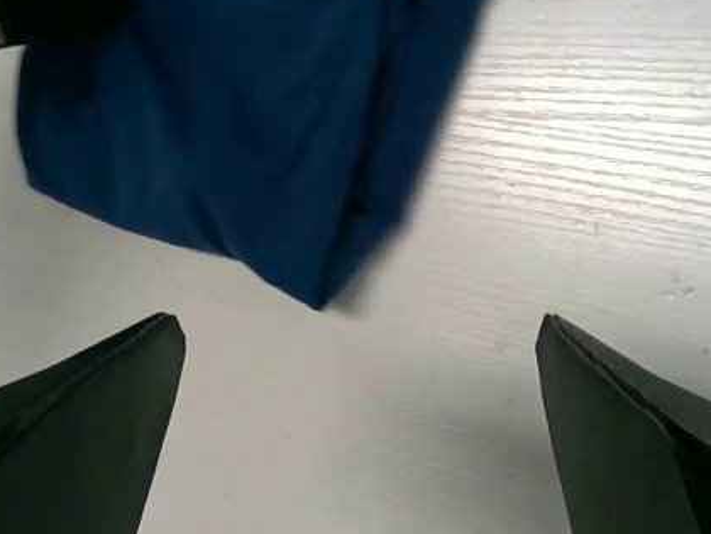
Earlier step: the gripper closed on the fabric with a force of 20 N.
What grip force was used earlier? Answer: 20 N
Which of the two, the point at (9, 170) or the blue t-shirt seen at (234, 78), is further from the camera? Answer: the point at (9, 170)
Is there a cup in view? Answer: No, there isn't.
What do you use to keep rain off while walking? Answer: An umbrella
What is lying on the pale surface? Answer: A blue piece of fabric is lying on the pale surface.
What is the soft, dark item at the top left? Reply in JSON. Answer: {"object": "folded blue cloth"}
